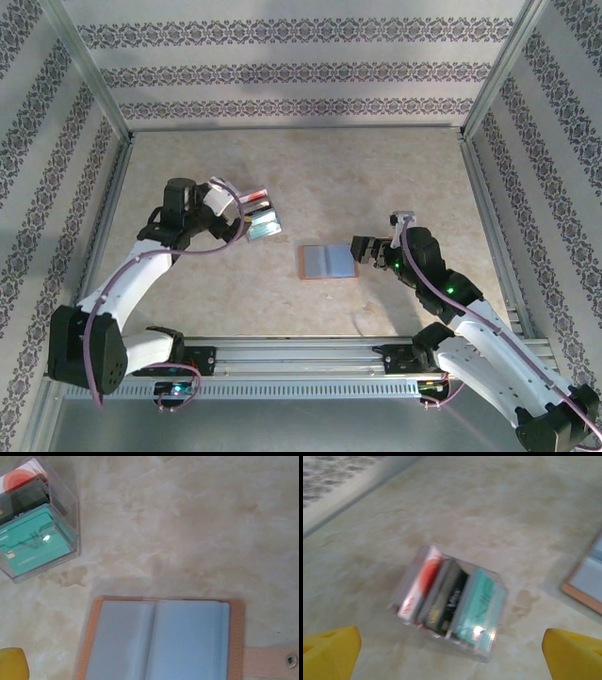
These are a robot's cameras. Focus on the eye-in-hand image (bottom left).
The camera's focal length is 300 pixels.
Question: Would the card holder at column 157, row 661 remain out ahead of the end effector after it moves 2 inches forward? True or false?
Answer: true

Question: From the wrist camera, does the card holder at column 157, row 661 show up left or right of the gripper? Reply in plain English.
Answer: From the hand's current position, the card holder at column 157, row 661 is to the left.

